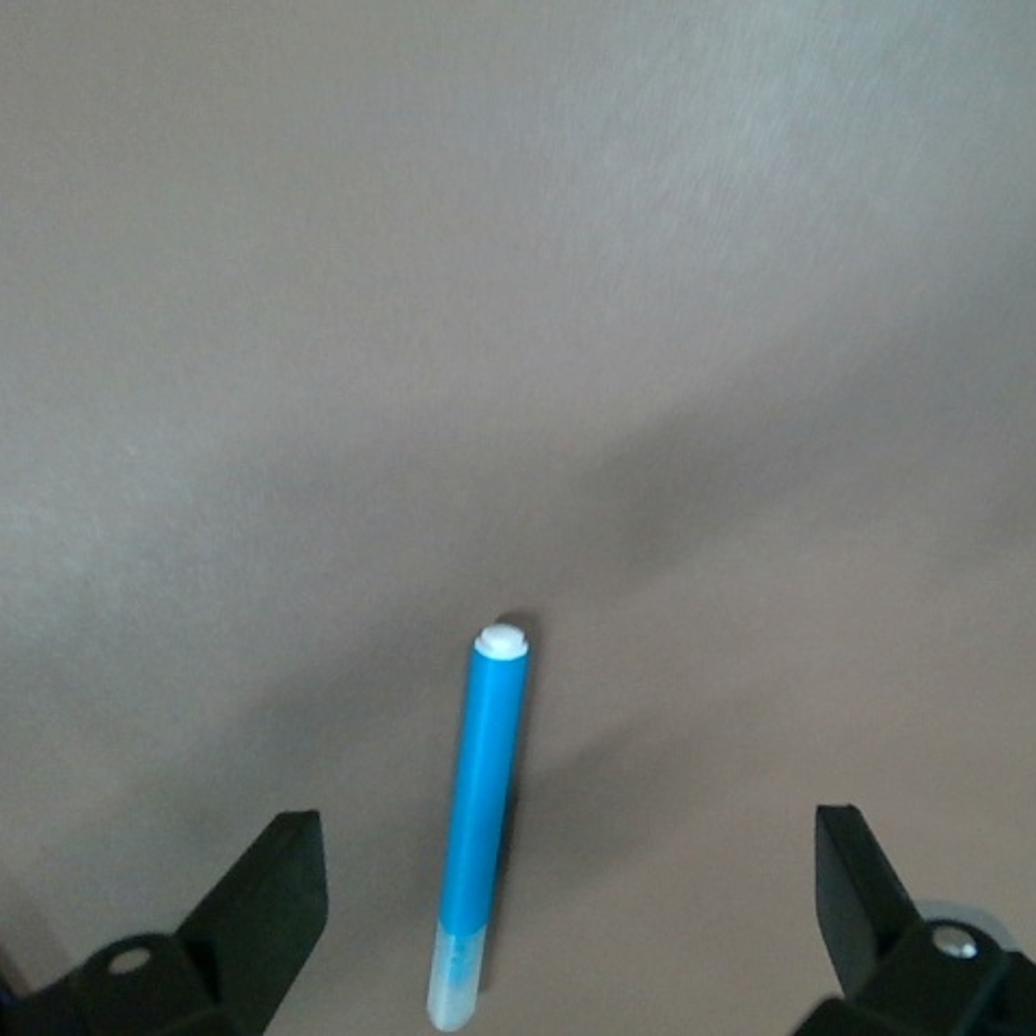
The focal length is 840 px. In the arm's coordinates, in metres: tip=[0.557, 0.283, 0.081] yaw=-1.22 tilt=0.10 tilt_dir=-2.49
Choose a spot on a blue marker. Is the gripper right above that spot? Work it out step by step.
Blue marker: at (499, 652)
Going straight down, the gripper lands at: (578, 658)
Gap right in the picture ≈ -0.022 m
Gap up in the picture ≈ 0.008 m
Picture right, in the arm's axes = (cos(yaw), sin(yaw)) = (cos(-1.22), sin(-1.22)) = (0.344, -0.939)
Picture up, in the arm's axes = (-sin(yaw), cos(yaw)) = (0.939, 0.344)
Move = gap right × picture right + gap up × picture up = -0.022 × (0.344, -0.939) + 0.008 × (0.939, 0.344) = (0.000, 0.023) m
Target = tip + move = (0.557, 0.283) + (0.000, 0.023) = (0.557, 0.306) m
Distance to move = √(0.000² + 0.023²) = 0.023 m
Lined up (within 0.02 m)? 0.023 ≥ 0.02, so no
